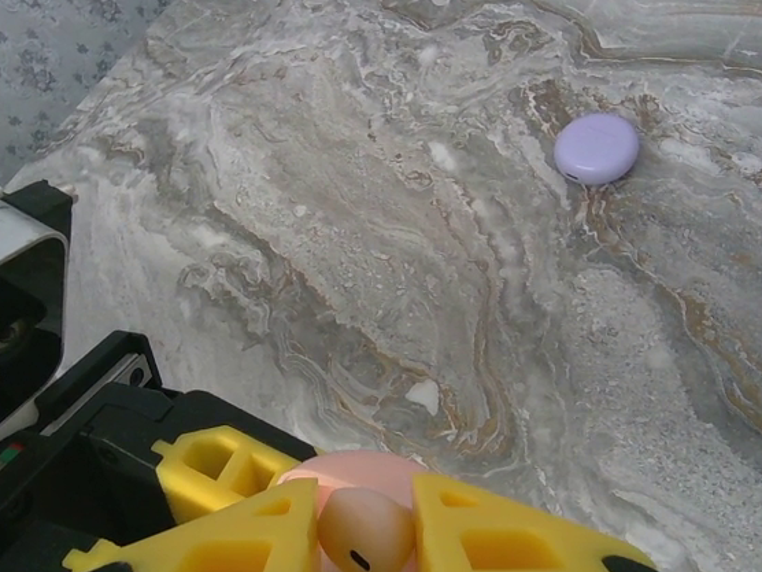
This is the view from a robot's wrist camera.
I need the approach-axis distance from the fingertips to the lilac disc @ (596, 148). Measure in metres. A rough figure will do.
0.27
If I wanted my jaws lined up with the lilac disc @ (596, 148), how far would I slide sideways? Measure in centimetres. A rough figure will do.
right by 15
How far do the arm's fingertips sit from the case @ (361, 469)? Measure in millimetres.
17
